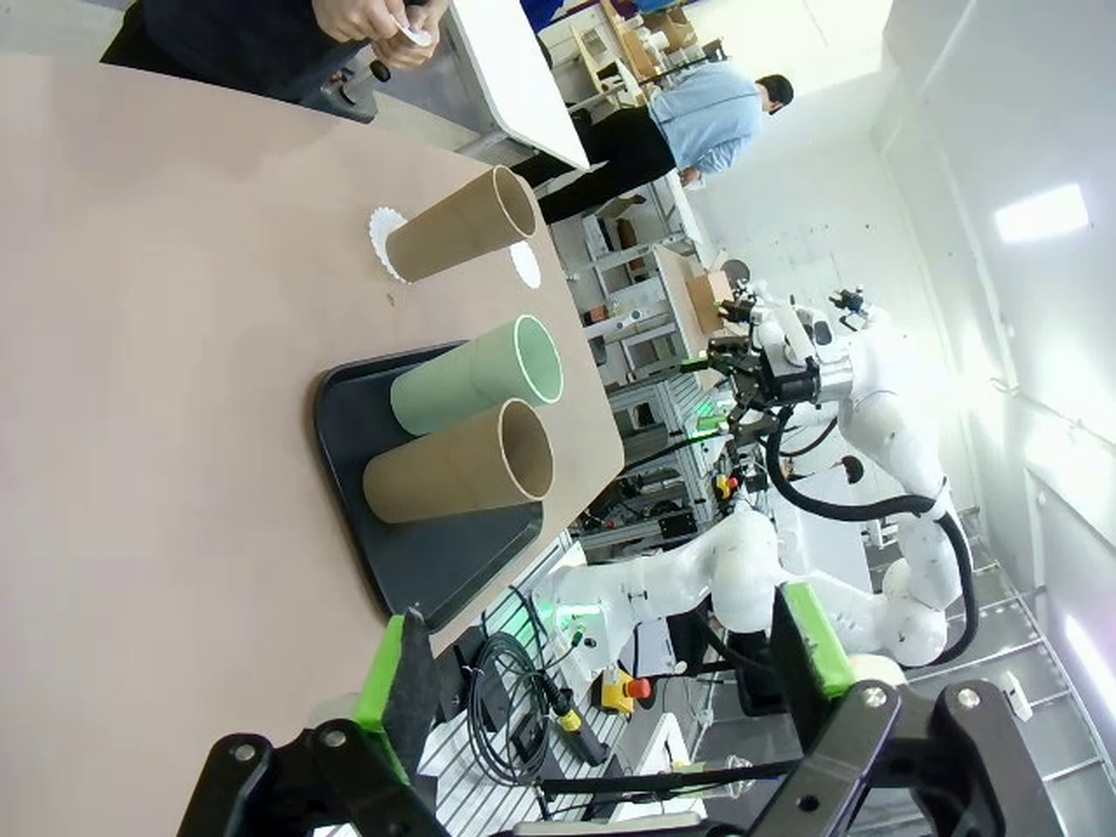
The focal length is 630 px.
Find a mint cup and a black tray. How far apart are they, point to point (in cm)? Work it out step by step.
Mint cup: at (513, 361), depth ≈ 55.3 cm
Black tray: at (428, 565), depth ≈ 61.1 cm
Offset in the image plane ≈ 21.6 cm
Depth offset = 61.1 − 55.3 = 5.8 cm
Straight-line distance = √(offset in the image plane² + depth offset²) = √(21.6² + 5.8²) = 22.4 cm
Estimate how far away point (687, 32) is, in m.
4.439
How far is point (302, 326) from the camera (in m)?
0.539
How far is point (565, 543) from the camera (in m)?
1.183
